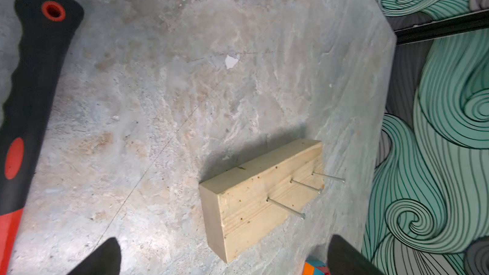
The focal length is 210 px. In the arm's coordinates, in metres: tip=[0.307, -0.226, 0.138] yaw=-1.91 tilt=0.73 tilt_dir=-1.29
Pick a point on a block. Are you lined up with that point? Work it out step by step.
Block: pixel (240, 217)
Where the gripper would land if it went straight down: (144, 174)
Offset right in the image ≈ 0.091 m
Offset up in the image ≈ -0.053 m
Image right, in the arm's axes = (cos(yaw), sin(yaw)) = (cos(-1.91), sin(-1.91)) = (-0.333, -0.943)
Image up, in the arm's axes = (-sin(yaw), cos(yaw)) = (0.943, -0.333)
Move = offset right × image right + offset up × image up = 0.091 × (-0.333, -0.943) + (-0.053) × (0.943, -0.333) = (-0.080, -0.068) m
New position = tip + move = (0.307, -0.226) + (-0.080, -0.068) = (0.227, -0.294) m
Distance to move = √((-0.080)² + (-0.068)²) = 0.105 m
Lined up (within 0.02 m)? 0.105 ≥ 0.02, so no
